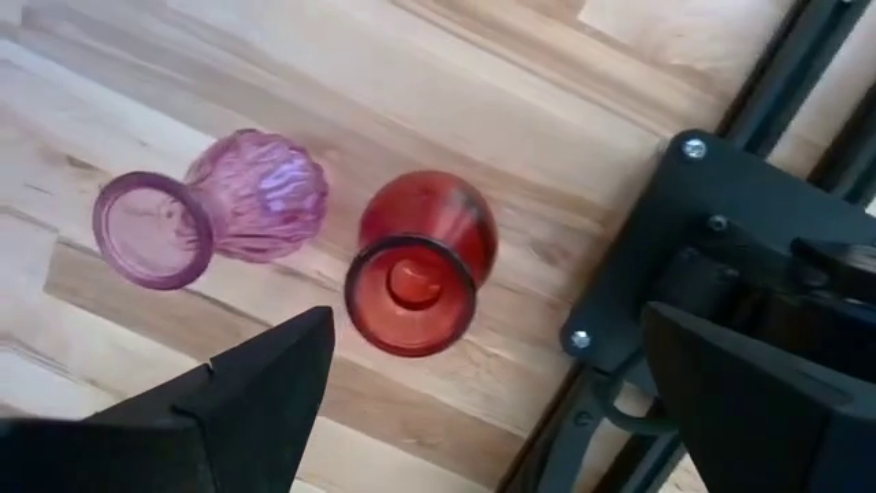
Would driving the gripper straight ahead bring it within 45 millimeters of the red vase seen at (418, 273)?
Yes.
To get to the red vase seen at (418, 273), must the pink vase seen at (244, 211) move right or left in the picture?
Right.
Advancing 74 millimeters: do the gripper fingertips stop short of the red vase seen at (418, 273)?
No.
